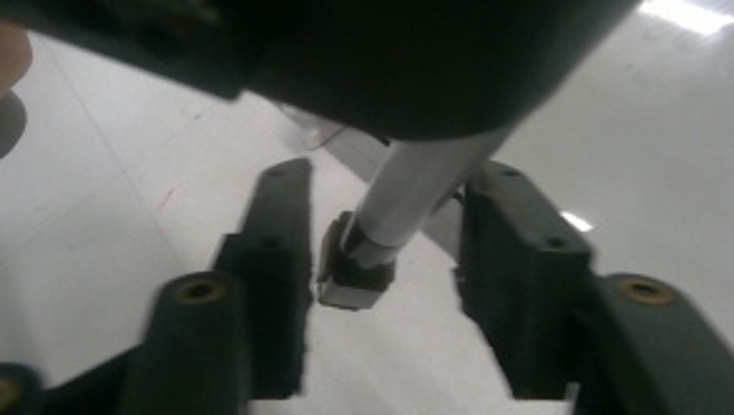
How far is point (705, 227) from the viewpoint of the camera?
131 millimetres

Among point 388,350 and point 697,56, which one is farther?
point 388,350

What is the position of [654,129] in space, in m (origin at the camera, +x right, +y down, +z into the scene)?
(0.072, -0.020, 0.138)

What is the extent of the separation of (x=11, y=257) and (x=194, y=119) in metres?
0.118

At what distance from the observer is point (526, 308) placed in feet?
0.285

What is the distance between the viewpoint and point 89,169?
0.298 metres

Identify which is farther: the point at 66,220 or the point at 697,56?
the point at 66,220

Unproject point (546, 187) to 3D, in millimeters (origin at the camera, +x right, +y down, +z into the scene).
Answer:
(51, -6, 158)

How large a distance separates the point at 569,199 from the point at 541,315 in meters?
0.076

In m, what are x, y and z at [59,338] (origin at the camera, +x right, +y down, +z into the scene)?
(-0.134, 0.057, 0.234)

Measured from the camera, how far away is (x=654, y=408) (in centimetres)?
6.5

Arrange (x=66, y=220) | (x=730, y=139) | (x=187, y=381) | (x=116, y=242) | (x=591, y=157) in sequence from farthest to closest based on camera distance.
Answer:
1. (x=66, y=220)
2. (x=116, y=242)
3. (x=591, y=157)
4. (x=730, y=139)
5. (x=187, y=381)

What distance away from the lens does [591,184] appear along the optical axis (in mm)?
150

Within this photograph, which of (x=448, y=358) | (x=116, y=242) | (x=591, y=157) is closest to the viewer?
(x=591, y=157)

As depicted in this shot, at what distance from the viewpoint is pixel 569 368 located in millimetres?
88

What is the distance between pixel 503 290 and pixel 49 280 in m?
0.240

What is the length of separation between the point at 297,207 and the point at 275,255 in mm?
17

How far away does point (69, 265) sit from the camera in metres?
0.258

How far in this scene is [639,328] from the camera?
0.076 m

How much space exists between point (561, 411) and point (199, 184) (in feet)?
0.607

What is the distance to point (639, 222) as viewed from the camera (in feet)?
0.462

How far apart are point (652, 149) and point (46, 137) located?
13.10 inches
